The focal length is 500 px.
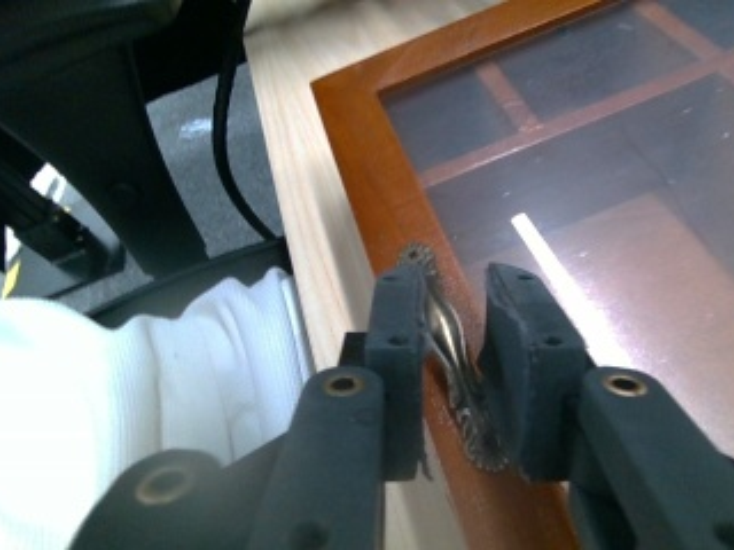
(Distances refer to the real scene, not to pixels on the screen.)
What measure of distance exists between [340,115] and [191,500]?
176 mm

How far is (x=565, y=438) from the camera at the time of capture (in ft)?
0.25

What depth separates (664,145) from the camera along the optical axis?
7.35 inches

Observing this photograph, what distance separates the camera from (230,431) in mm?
273

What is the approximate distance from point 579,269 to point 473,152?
0.209 feet

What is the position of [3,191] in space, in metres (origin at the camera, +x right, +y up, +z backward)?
(-0.851, 0.197, -1.243)

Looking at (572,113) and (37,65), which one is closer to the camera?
(572,113)

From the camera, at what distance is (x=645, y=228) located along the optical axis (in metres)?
0.17

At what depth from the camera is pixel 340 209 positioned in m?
0.24

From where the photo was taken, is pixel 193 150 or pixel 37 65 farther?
pixel 193 150

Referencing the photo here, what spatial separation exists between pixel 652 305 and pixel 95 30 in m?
0.32

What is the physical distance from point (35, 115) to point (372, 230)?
11.77 inches

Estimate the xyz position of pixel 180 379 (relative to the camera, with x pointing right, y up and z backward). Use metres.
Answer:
(-0.103, -0.058, -0.287)

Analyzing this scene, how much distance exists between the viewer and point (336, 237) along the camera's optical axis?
23.4 cm

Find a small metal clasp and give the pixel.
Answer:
(450,338)

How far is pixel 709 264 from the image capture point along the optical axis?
0.16m

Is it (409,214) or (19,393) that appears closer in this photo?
(409,214)

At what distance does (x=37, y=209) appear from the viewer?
132.1cm

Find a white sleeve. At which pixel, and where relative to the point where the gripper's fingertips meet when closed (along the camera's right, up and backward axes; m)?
[97, 388], offset (-0.149, -0.049, -0.142)
